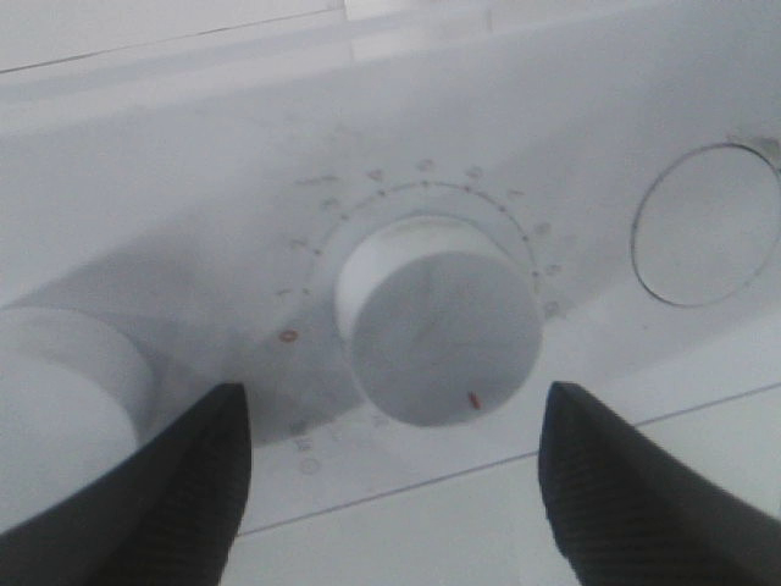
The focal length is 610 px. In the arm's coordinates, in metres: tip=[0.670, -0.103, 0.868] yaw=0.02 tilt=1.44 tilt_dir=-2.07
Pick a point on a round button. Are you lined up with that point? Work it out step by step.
Round button: at (708, 225)
Spot straight below the gripper: (443, 414)
Error right in the picture ≈ -0.024 m, ignoring height (the point only appears right of the landing spot because of the viewpoint)
Error up in the picture ≈ -0.001 m
Picture right, in the arm's axes = (cos(yaw), sin(yaw)) = (cos(0.02), sin(0.02)) = (1.000, 0.020)
Picture up, in the arm's axes = (-sin(yaw), cos(yaw)) = (-0.020, 1.000)
Move = error right × picture right + error up × picture up = -0.024 × (1.000, 0.020) + (-0.001) × (-0.020, 1.000) = (-0.024, -0.001) m
New position = tip + move = (0.670, -0.103) + (-0.024, -0.001) = (0.646, -0.104) m
Distance to move = √((-0.024)² + (-0.001)²) = 0.024 m
Lined up (within 0.02 m)? 0.024 ≥ 0.02, so no
